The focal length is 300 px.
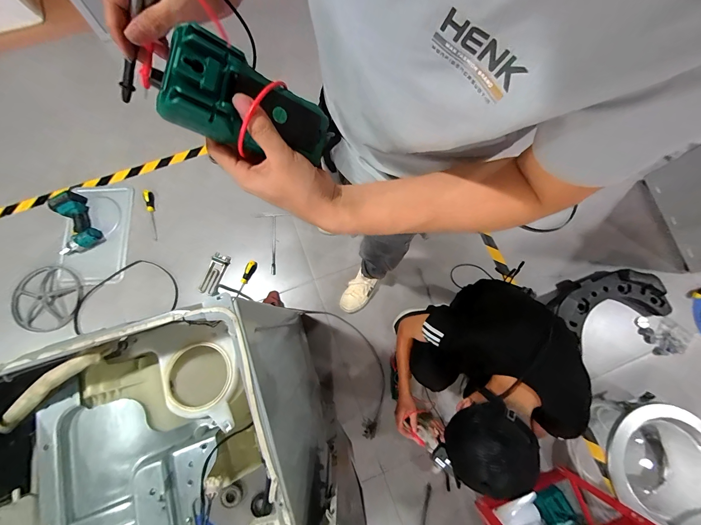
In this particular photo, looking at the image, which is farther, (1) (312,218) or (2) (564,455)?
(2) (564,455)

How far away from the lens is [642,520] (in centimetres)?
78.7

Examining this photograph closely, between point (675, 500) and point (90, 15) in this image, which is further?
point (90, 15)

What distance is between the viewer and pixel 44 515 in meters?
0.46

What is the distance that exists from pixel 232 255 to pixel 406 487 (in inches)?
45.63

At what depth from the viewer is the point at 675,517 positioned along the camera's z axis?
100.8 centimetres

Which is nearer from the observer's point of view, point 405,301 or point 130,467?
point 130,467

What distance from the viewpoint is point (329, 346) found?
130.1 centimetres

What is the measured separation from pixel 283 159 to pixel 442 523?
1.38 metres

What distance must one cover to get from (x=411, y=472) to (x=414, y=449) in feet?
0.32

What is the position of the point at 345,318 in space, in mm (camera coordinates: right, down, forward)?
(-20, 234, 1273)

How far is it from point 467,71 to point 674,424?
5.652 feet

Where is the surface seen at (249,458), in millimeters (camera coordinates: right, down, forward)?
(-188, 366, 565)

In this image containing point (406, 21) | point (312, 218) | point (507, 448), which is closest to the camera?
point (406, 21)

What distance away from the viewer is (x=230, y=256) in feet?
4.35

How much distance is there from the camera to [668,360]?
4.074 ft

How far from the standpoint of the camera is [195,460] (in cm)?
49.4

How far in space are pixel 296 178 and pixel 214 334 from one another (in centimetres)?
42.8

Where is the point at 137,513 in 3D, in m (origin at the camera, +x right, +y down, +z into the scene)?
(-0.326, 0.384, 0.464)

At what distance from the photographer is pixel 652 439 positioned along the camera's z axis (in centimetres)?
120.5

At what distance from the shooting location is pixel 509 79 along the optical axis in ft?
0.60

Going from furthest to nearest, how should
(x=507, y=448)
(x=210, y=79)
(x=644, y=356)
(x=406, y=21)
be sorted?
(x=644, y=356) → (x=507, y=448) → (x=210, y=79) → (x=406, y=21)

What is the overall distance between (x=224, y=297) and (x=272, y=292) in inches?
32.03
